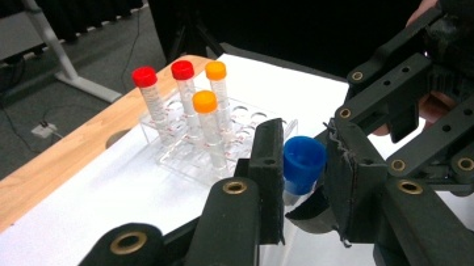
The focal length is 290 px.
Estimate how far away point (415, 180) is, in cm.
7.2
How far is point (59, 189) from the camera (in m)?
0.326
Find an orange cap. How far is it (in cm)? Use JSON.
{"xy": [204, 97], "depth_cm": 25.0}
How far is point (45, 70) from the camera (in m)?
1.686
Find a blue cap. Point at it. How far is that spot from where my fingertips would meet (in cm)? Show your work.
Where the fingertips would meet: pixel (302, 153), depth ≈ 11.4 cm
Blue cap: pixel (303, 150), depth ≈ 10.9 cm
Ahead = object depth - fingertip depth = 10.9 - 11.4 = -0.5 cm
Right of the fingertips ≈ 0.0 cm
Down from the fingertips ≈ -0.1 cm
Total distance = √(ahead² + right² + down²) = √((-0.5)² + 0.0² + (-0.1)²) = 0.5 cm
